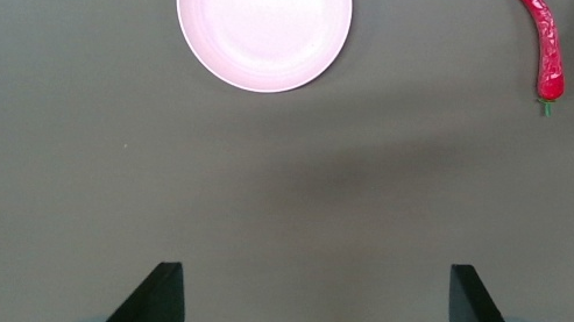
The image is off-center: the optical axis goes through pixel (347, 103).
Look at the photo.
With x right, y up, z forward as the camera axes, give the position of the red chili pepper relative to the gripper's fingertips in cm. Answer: (24.7, 10.5, 35.6)
